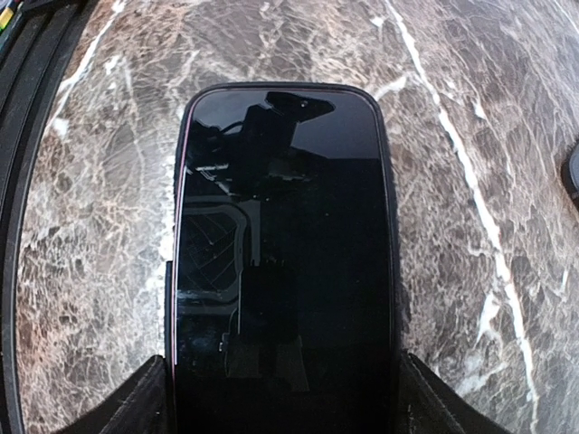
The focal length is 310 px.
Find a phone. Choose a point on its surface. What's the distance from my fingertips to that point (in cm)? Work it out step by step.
Where the fingertips would meet: pixel (282, 375), depth ≈ 9.4 cm
Phone: pixel (284, 327), depth ≈ 8.9 cm
Ahead = object depth - fingertip depth = 8.9 - 9.4 = -0.5 cm
Right of the fingertips ≈ 0.1 cm
Down from the fingertips ≈ -1.9 cm
Distance = sqrt(ahead^2 + right^2 + down^2) = sqrt((-0.5)^2 + 0.1^2 + (-1.9)^2) = 2.0 cm
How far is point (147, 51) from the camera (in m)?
0.131
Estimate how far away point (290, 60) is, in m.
0.130
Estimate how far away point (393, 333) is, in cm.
9.0
